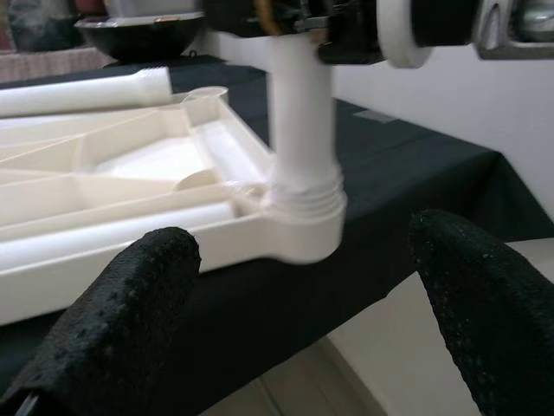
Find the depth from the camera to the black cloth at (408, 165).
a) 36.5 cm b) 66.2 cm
a
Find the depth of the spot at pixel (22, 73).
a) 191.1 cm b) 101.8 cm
b
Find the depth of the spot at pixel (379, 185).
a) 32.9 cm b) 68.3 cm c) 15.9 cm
a
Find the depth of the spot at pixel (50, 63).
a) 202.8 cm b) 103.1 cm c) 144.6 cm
b
